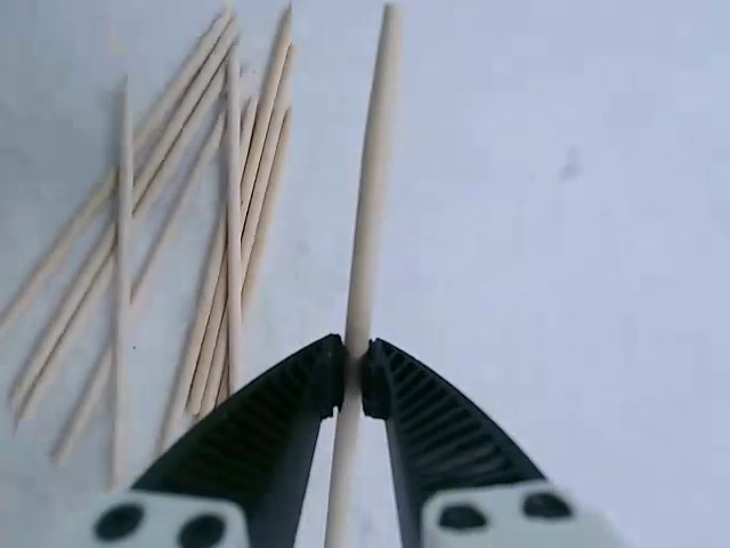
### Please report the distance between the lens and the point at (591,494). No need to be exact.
roughly 0.30 m

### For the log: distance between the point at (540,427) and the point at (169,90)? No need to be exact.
roughly 0.27 m

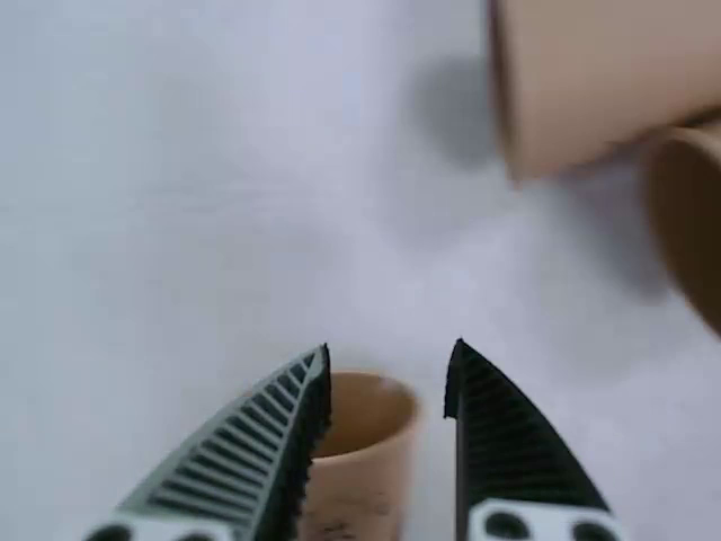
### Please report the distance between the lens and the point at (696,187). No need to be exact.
roughly 0.16 m

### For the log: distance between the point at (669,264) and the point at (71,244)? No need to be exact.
roughly 0.24 m

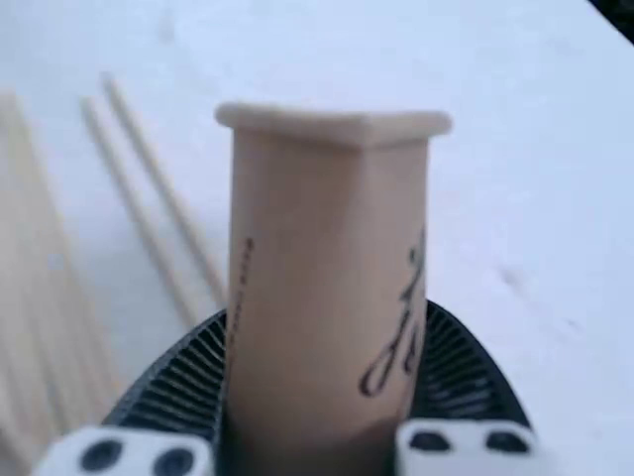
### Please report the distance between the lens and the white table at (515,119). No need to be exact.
roughly 0.26 m

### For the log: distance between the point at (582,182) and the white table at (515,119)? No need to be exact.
roughly 0.05 m

